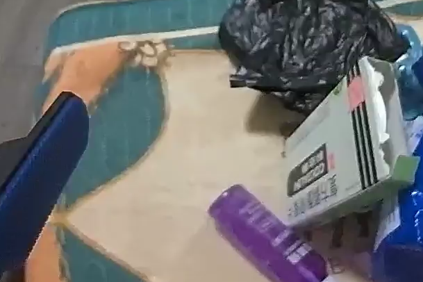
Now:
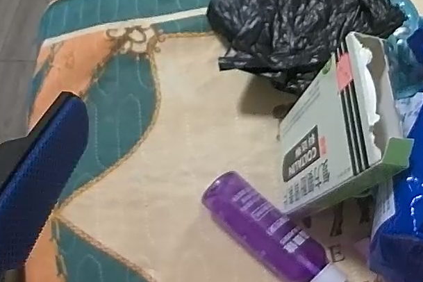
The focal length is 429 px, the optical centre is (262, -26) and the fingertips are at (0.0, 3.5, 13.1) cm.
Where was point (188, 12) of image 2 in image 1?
[200, 29]
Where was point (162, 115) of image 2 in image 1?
[171, 127]
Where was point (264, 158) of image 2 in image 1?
[269, 173]
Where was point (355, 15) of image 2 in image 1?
[362, 41]
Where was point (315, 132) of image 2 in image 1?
[323, 149]
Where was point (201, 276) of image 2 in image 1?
out of view
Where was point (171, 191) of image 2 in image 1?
[177, 201]
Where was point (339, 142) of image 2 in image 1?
[349, 158]
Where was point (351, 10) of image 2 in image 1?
[358, 36]
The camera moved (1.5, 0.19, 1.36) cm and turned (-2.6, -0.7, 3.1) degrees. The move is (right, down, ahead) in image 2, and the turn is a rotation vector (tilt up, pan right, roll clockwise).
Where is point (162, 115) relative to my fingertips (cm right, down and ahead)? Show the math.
In image 1: (171, 127)
Lens distortion: noticeable, but triangulation still works here
Without the rotation = (171, 127) rotated by (2.6, 0.7, -3.1) degrees = (186, 110)
Parallax in x = 186 - 162 = 24 px
Pixels from centre = 186 - 262 = -76 px
Depth = (focal length × move right - pixels from centre × move ahead) / parallax = (429 × 1.5 - (-76) × 1.36) / 24 = (643.5 - (-103.36)) / 24 = 746.86 / 24 = 31.1 cm
Right of the camera ≈ -7.7 cm
Down from the camera ≈ 10.9 cm
Offset = (right, down, depth) - fingertips = (-7.7, 10.9, 31.1) - (0.0, 3.5, 13.1) = (-7.7, 7.4, 18.0) cm
Would closing now pinch that exact spot? no
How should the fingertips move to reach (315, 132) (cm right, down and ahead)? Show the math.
In image 1: (323, 149)
Lens distortion: too large to triangulate
Depth ≈ 22.9 cm
Right of the camera ≈ 3.0 cm
Down from the camera ≈ 8.9 cm
Offset = (right, down, depth) - fingertips = (3.0, 8.9, 22.9) - (0.0, 3.5, 13.1) = (3.0, 5.4, 9.8) cm
Would closing now pinch that exact spot? no
